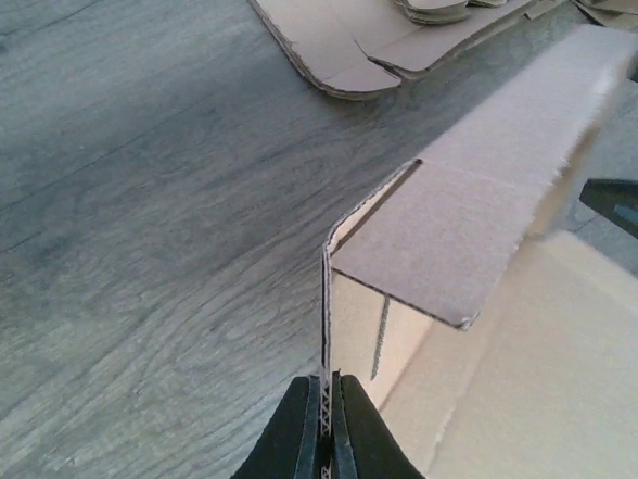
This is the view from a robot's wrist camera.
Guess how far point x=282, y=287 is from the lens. 35.2 centimetres.
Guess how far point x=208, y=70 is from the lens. 38.9 centimetres.
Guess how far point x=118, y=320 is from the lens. 33.2 centimetres.
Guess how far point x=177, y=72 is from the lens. 38.5 centimetres.
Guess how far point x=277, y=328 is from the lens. 34.4 centimetres.
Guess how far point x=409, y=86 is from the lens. 40.8 centimetres.
